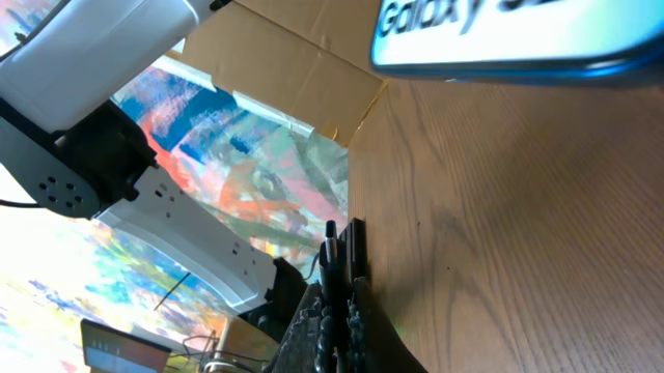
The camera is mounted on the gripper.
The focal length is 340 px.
Where along the depth axis is the point at (520, 188), counting from the camera, in centimeters? Answer: 31.9
Measured from the camera, is the point at (275, 136) farther than the point at (57, 118)? Answer yes or no. Answer: yes
Is the separation between the point at (369, 130) and the camera under 40 cm? Answer yes or no. Answer: no
Can you tell how far the point at (655, 155) is from the camera, in centimeters? Answer: 22.5
How much is the distance from the point at (214, 289) to the point at (369, 130), in centimeters? Answer: 54.5
In the actual world, the point at (462, 200) is how far from the point at (275, 136), in centimeters? Answer: 66.5
Tell me the distance between the camera and the point at (462, 200). Report lengths in centimeters. Answer: 39.2
Using depth, how far is the point at (655, 155) from the point at (520, 188), in centimeters? Answer: 10.4
